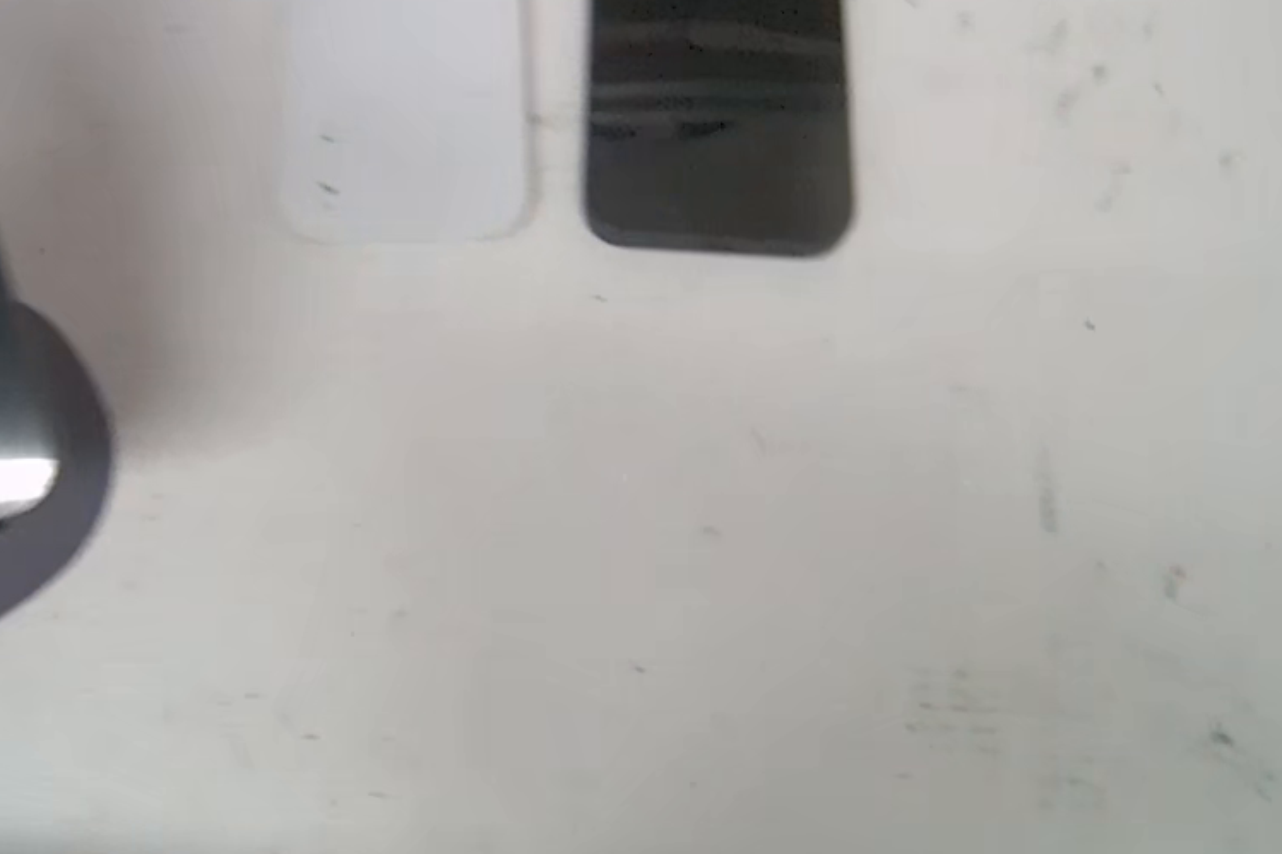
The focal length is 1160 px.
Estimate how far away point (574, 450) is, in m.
0.283
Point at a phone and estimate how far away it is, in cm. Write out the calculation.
Position in the image: (714, 101)
Edge pixels: (590, 14), (840, 22)
Apparent size = sqrt((840 - 590)**2 + (22 - 14)**2) = 250 px
True size ~ 6.9 cm
Depth = focal length * true size / apparent size = 1160 * 6.9 / 250 = 32.0 cm
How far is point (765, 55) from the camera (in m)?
0.317
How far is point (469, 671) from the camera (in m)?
0.263
